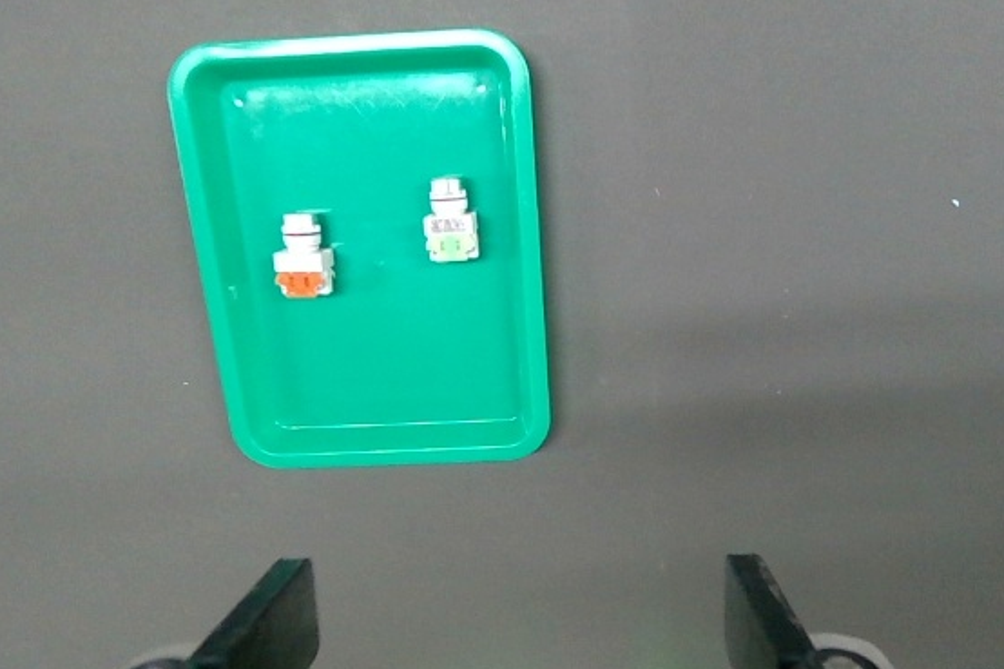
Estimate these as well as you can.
The green tray — how wide is it in reality, in metres?
Roughly 0.263 meters.
Find the depth of the green tray. Report lengths in metres.
Roughly 0.587 meters.
